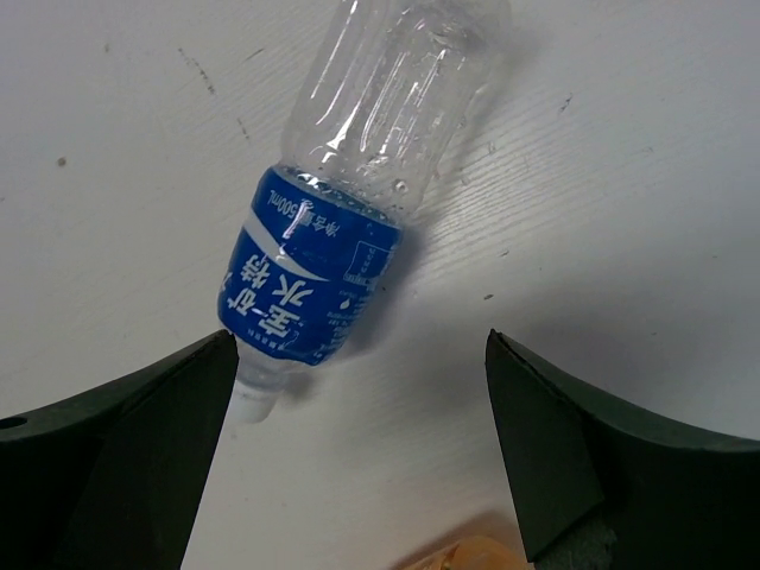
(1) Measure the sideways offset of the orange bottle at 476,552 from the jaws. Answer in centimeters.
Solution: Estimate: 4.7 centimeters right.
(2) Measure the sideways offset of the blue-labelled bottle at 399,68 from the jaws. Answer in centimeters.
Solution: Estimate: 1.5 centimeters right.
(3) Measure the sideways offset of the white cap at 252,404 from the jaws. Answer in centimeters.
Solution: Estimate: 5.3 centimeters left.
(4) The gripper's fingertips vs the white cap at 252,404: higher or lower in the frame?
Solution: The gripper's fingertips are higher in the frame.
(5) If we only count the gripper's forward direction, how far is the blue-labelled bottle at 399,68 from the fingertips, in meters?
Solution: 0.141 meters ahead.
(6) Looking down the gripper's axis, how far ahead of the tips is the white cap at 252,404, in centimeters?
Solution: Around 1.3 centimeters to go.
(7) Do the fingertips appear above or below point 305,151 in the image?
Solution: In the image, the fingertips are below point 305,151.
